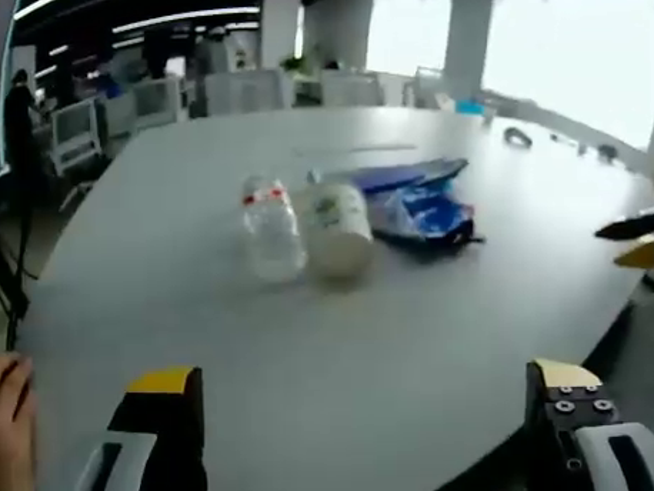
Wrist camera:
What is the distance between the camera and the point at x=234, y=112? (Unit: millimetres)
1438 millimetres.
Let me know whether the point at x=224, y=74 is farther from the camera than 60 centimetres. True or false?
True.
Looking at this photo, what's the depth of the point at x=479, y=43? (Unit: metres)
2.256 metres.
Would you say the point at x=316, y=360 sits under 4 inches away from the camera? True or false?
False.
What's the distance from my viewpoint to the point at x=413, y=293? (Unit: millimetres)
268 millimetres.
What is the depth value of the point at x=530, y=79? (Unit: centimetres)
189.5 centimetres.
